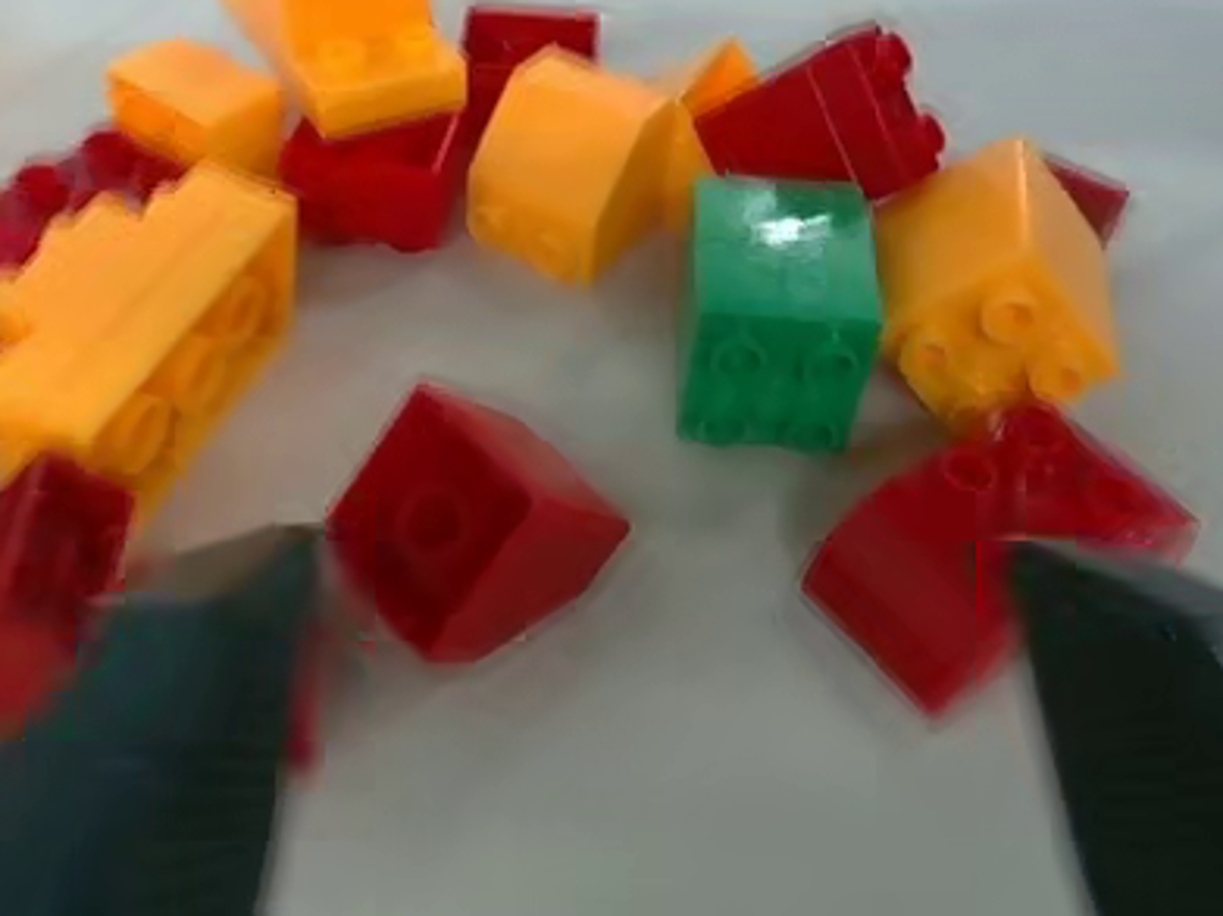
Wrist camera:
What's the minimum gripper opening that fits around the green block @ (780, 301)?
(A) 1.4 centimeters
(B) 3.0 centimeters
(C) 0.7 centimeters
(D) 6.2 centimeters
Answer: (B) 3.0 centimeters
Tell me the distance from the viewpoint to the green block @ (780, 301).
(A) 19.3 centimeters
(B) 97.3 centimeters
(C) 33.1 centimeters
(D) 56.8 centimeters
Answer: (A) 19.3 centimeters
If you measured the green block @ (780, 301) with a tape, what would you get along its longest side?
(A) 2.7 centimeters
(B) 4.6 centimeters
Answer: (B) 4.6 centimeters
